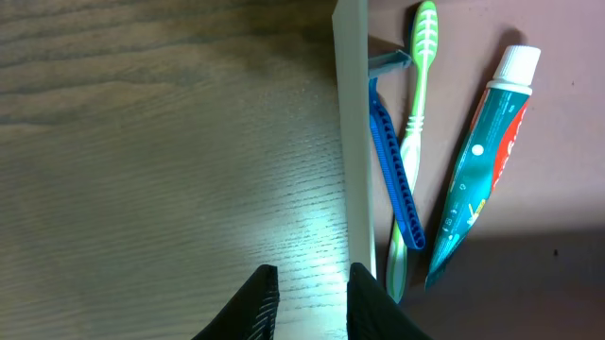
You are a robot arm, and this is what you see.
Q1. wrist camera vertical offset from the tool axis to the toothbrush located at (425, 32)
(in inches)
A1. Up: 2.6 inches

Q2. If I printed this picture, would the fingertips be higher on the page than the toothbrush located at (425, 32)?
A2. No

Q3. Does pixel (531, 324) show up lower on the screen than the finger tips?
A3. Yes

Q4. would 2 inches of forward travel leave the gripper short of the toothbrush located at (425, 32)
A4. Yes

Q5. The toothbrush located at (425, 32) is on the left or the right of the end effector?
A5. Right

